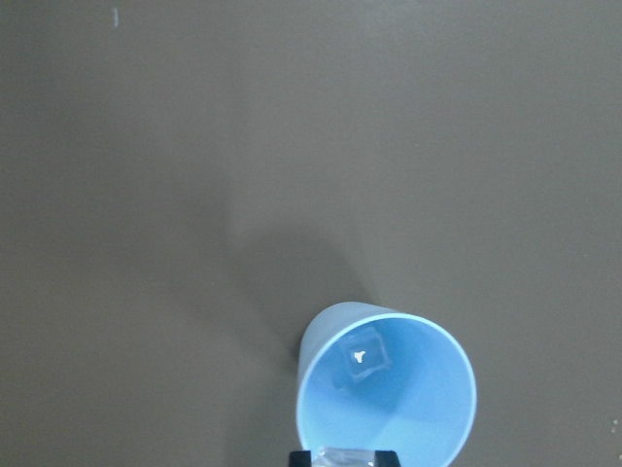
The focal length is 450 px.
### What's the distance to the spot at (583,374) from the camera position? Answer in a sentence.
The spot at (583,374) lies at roughly 28.9 cm from the camera.

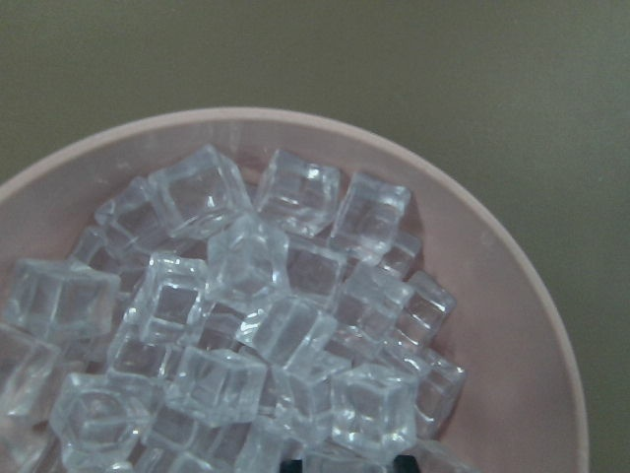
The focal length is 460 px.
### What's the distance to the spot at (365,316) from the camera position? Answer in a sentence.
The spot at (365,316) lies at roughly 16.4 cm from the camera.

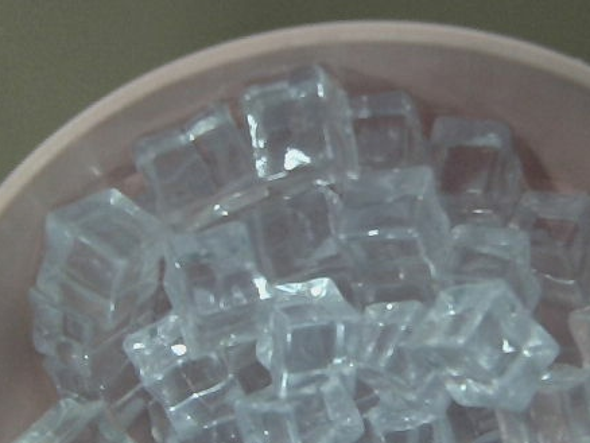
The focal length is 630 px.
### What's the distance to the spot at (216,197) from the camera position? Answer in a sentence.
The spot at (216,197) lies at roughly 15.0 cm from the camera.

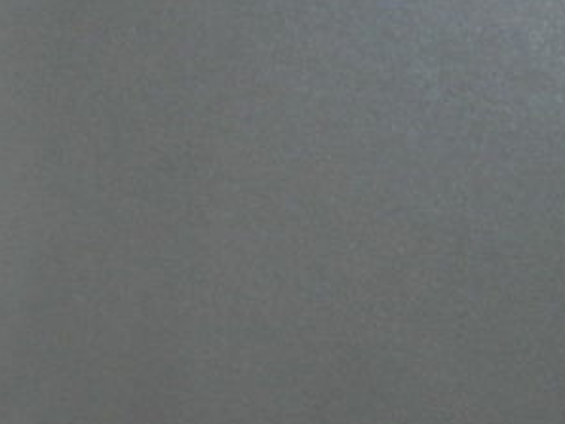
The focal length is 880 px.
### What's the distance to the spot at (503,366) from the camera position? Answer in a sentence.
The spot at (503,366) lies at roughly 16.3 cm from the camera.

